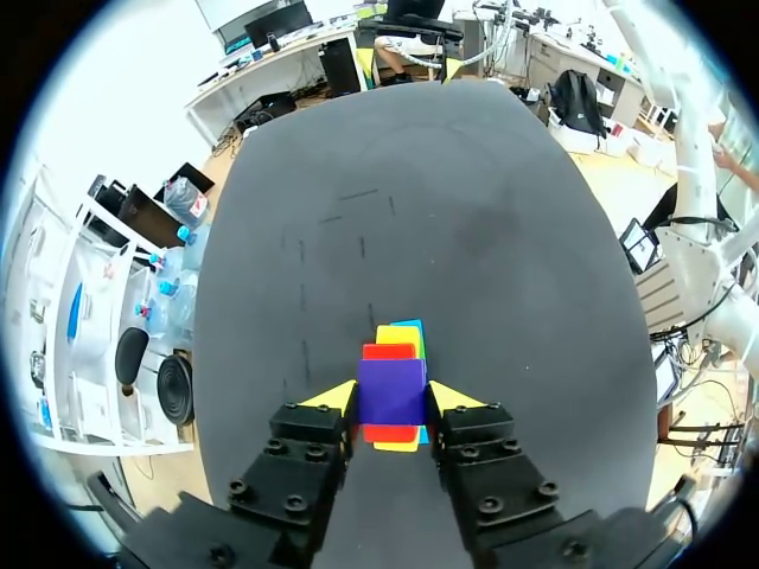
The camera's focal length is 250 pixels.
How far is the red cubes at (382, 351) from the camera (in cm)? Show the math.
Actual size: about 3.2 cm
Opposite edges: (362, 352), (414, 350)
Size in the image = sqrt((414 - 362)^2 + (352 - 350)^2) = 52 px
Depth = focal length * actual size / size in the image = 250 * 3.2 / 52 = 15.4 cm
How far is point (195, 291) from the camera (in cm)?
84.1
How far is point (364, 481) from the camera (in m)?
0.21
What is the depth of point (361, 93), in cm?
46.5
